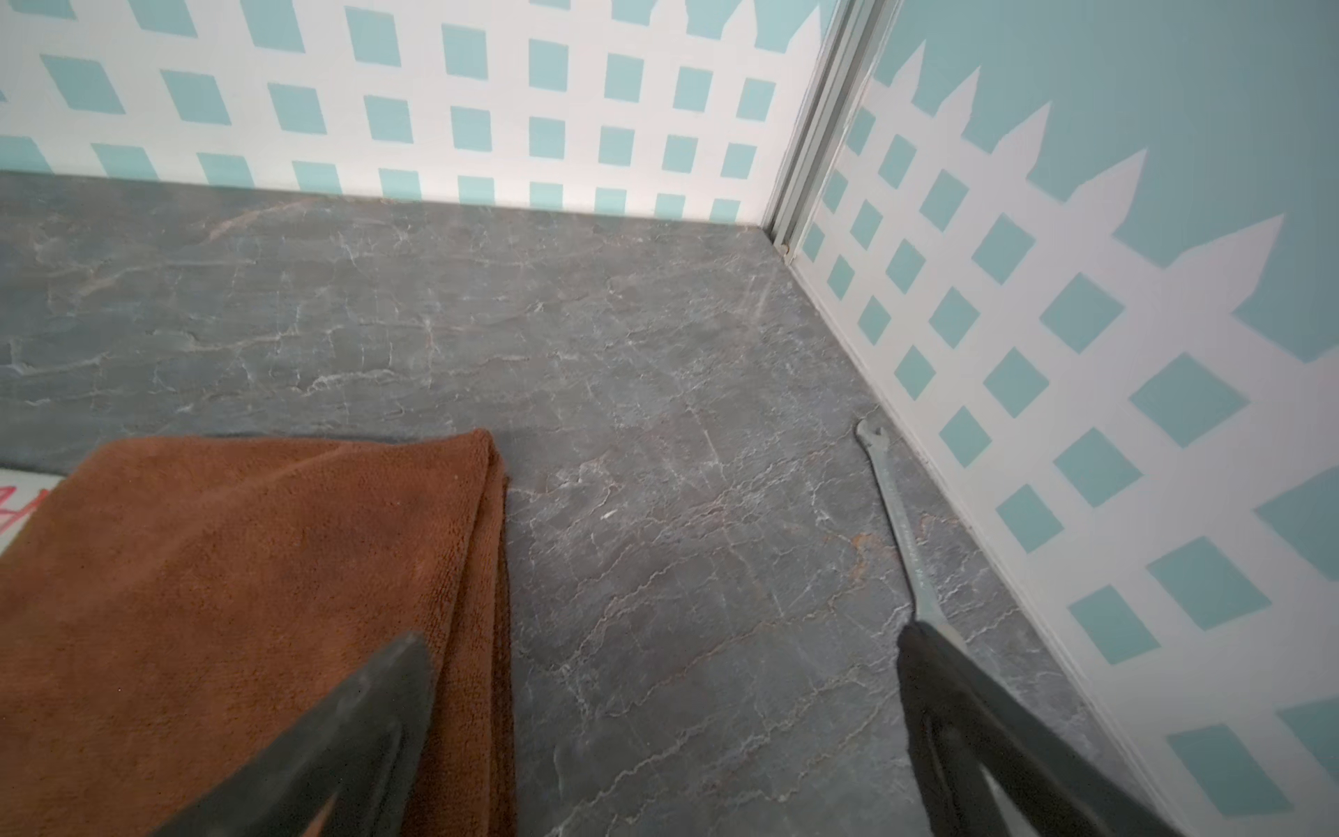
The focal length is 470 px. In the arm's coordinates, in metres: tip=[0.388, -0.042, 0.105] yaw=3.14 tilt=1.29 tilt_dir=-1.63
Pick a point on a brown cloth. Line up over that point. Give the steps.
Brown cloth: at (216, 570)
Going straight down, the gripper lands at: (612, 784)
Error right in the image ≈ -0.133 m
Error up in the image ≈ 0.041 m
Image right, in the arm's axes = (cos(yaw), sin(yaw)) = (cos(3.14), sin(3.14)) = (-1.000, 0.002)
Image up, in the arm's axes = (-sin(yaw), cos(yaw)) = (-0.002, -1.000)
Move = error right × image right + error up × image up = -0.133 × (-1.000, 0.002) + 0.041 × (-0.002, -1.000) = (0.133, -0.041) m
New position = tip + move = (0.388, -0.042) + (0.133, -0.041) = (0.521, -0.083) m
Length of the move = √(0.133² + (-0.041)²) = 0.139 m
Lined up before the move (within 0.02 m)? 0.139 ≥ 0.02, so no
